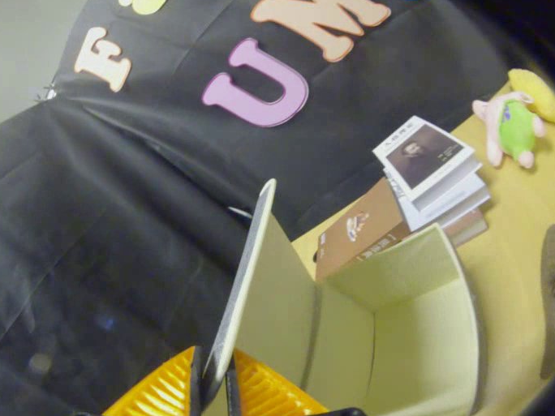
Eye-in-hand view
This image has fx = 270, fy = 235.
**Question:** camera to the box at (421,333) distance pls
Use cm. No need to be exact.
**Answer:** 33

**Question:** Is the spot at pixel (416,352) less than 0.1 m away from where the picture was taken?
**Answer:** no

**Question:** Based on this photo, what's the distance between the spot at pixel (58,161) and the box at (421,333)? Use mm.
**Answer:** 1154

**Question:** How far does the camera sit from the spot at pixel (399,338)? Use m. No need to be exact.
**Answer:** 0.35

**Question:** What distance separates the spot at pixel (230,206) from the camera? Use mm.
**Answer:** 1077

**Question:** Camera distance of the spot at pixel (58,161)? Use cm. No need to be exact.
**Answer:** 71

